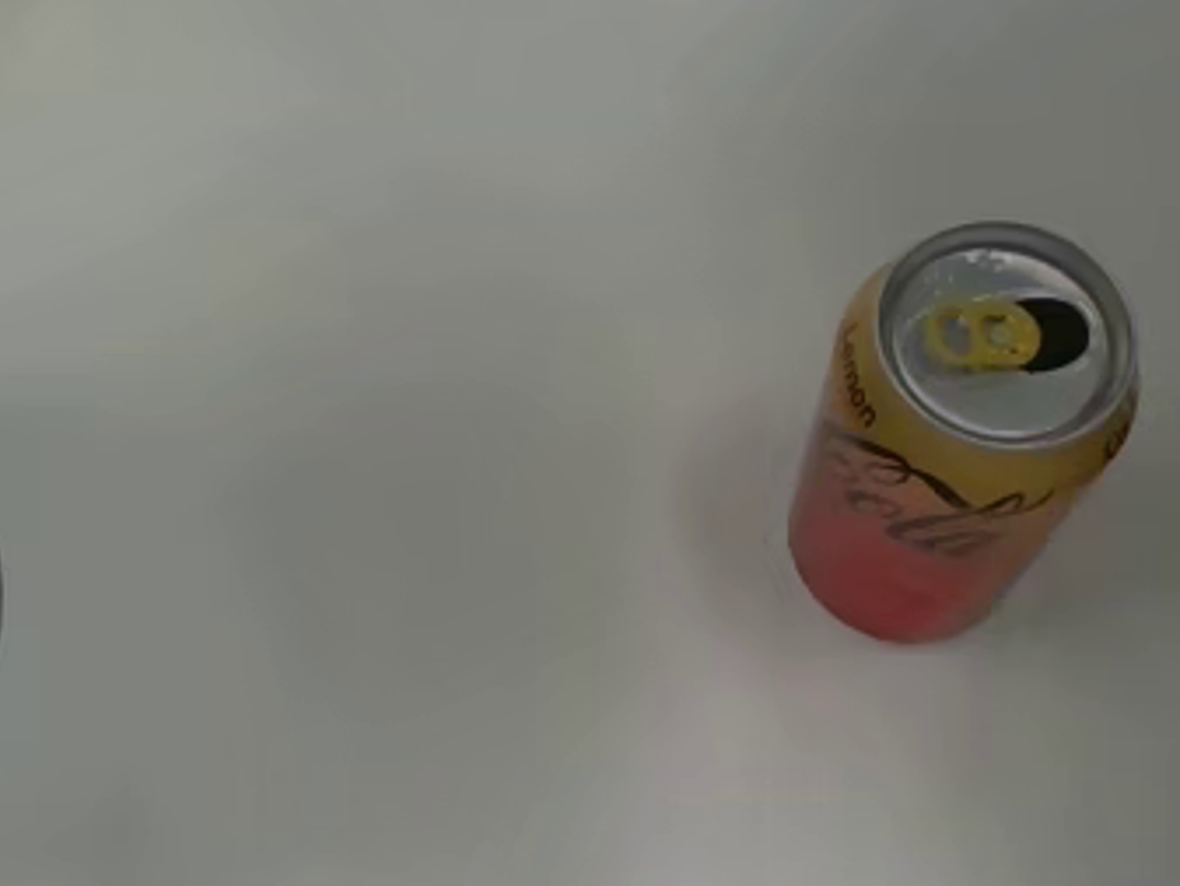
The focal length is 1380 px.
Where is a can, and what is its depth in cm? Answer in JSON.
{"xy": [957, 407], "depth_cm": 28.1}
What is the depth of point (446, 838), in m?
0.37
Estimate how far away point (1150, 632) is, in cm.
38.5
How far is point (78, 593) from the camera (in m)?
0.40
